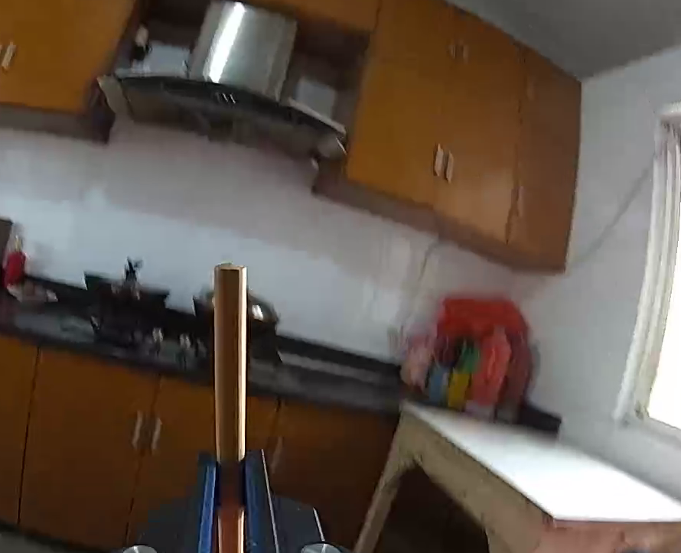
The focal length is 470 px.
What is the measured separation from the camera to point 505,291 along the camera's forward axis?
2329 mm

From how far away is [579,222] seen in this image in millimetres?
1968

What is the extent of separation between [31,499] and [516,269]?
7.642ft

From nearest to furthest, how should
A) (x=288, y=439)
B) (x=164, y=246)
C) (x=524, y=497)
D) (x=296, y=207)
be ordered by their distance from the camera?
(x=524, y=497), (x=288, y=439), (x=164, y=246), (x=296, y=207)

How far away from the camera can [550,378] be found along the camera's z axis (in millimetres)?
1903

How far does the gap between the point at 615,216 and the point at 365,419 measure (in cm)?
135.5

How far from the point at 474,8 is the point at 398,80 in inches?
27.33

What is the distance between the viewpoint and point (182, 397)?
129.9 cm

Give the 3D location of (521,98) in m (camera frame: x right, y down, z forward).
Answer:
(0.843, -0.808, 1.919)

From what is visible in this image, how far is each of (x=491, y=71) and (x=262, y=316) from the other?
1.439 m

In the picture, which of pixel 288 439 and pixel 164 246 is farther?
pixel 164 246

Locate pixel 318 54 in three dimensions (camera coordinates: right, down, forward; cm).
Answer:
(-5.0, -98.3, 193.6)

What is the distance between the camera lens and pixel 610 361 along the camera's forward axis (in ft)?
5.281

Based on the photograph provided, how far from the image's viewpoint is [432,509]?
4.674 feet

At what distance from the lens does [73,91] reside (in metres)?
1.352

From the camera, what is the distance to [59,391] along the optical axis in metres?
1.177

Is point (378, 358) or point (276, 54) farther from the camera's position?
point (378, 358)

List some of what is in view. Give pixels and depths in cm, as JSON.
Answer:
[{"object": "wooden chopstick", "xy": [232, 385], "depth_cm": 10.0}]
